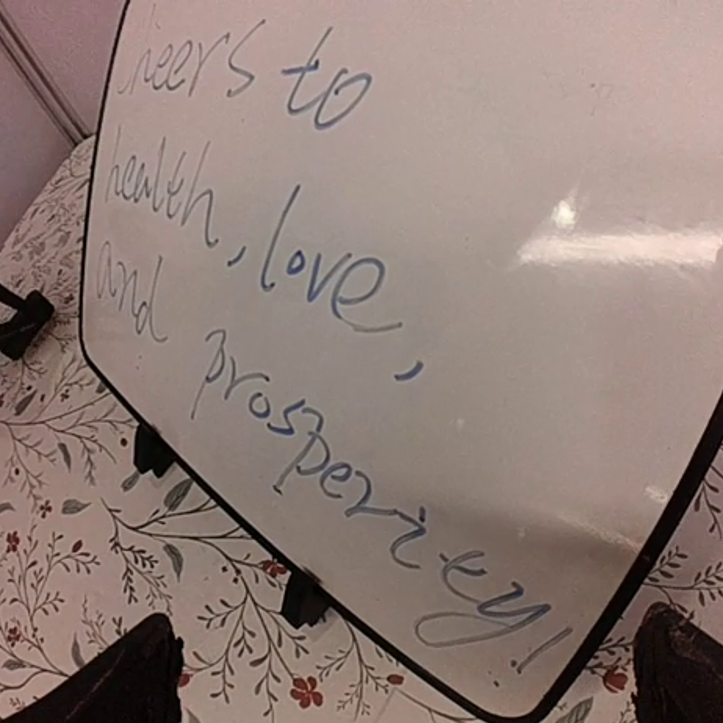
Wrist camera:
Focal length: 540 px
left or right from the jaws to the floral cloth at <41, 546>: left
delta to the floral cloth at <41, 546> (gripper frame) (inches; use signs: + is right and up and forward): -10.6, -6.7, 7.0
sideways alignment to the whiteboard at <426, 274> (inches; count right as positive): 0.3
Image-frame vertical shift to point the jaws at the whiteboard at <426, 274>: up
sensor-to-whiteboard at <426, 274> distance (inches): 6.9
